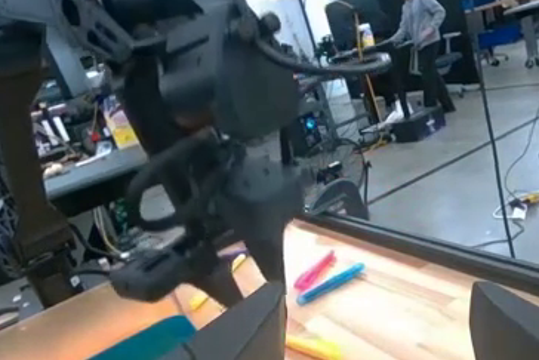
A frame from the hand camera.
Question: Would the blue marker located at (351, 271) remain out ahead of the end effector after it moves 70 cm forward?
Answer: no

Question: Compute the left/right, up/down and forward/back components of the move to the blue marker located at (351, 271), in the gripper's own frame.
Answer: 0.6 cm right / 19.2 cm down / 39.7 cm forward

